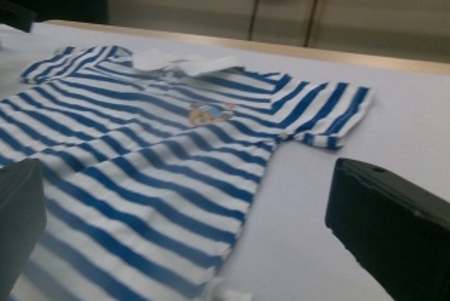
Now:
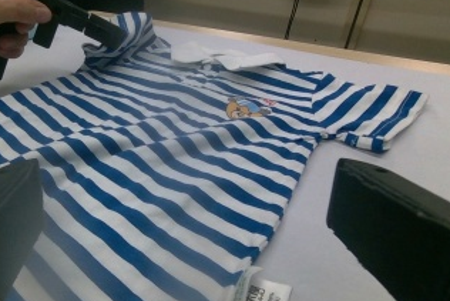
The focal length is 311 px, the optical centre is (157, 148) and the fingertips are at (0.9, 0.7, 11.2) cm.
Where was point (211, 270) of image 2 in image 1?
[177, 283]
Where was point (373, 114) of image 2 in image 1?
[327, 112]
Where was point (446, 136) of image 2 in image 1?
[392, 129]
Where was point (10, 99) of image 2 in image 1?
out of view
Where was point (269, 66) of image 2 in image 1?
[229, 70]
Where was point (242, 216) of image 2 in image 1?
[206, 225]
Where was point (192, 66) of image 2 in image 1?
[155, 73]
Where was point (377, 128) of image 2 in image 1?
[331, 125]
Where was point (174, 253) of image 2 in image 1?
[140, 269]
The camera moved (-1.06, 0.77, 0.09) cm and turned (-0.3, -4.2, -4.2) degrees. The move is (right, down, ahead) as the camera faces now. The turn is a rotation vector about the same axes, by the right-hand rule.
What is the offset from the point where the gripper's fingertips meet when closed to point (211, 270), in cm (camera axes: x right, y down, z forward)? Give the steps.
In image 1: (177, 283)
Lens distortion: small
Corrected for the turn = (177, 283) rotated by (0.3, 4.2, 4.2) degrees = (190, 284)
Disparity in x = 190 - 211 = -21 px
Pixels from centre = 190 - 157 = 33 px
Depth = (focal length * move right - pixels from centre * move ahead) / disparity = (311 * (-1.06) - 33 * 0.09) / (-21) = (-329.66 - 2.97) / (-21) = -332.63 / (-21) = 15.8 cm
Right of the camera = (x - centre x) * depth / focal length = (211 - 157) * 15.8 / 311 = 2.7 cm
Down from the camera = (y - centre y) * depth / focal length = (270 - 148) * 15.8 / 311 = 6.2 cm
From the fingertips = (right, down, depth) - fingertips = (2.7, 6.2, 15.8) - (0.9, 0.7, 11.2) = (1.8, 5.5, 4.6) cm
Would closing now pinch that exact spot? no
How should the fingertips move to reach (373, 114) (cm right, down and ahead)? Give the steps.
In image 1: (327, 112)
Lens distortion: small, but the parallax is too slight for a reliable depth
Estimated depth: about 26.5 cm
Right of the camera: about 18.6 cm
Down from the camera: about -2.9 cm
From the fingertips = (right, down, depth) - fingertips = (18.6, -2.9, 26.5) - (0.9, 0.7, 11.2) = (17.7, -3.6, 15.3) cm
Would closing now pinch that exact spot? no
